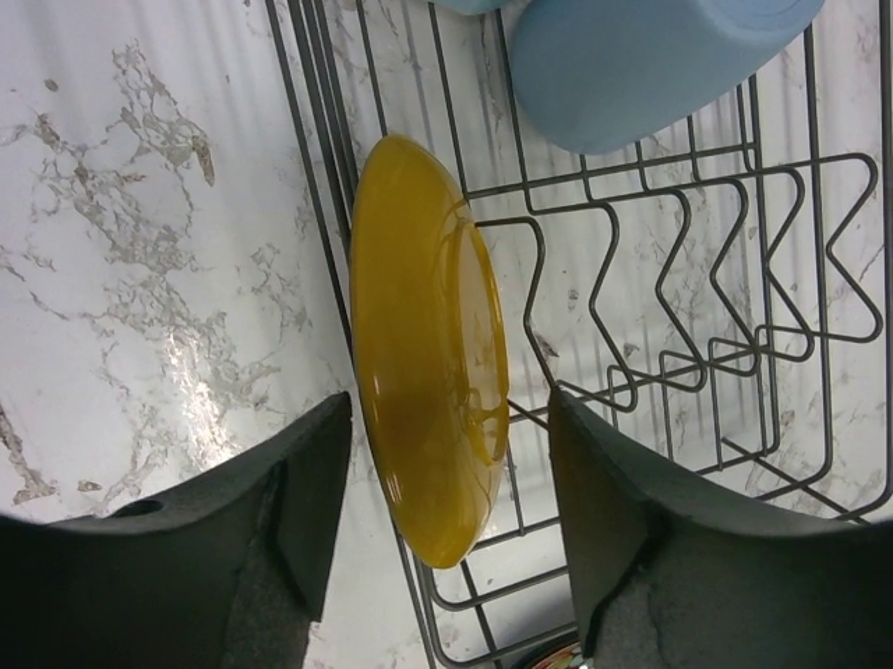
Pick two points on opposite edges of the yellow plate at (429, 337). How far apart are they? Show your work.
Actual size ≈ 13.2 cm
Edges: (408, 139), (451, 565)
Size in pixels = sqrt((451 - 408)^2 + (565 - 139)^2) = 428 px
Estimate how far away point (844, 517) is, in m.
0.367
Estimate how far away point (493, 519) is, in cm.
29.7
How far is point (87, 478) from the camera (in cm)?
24.0
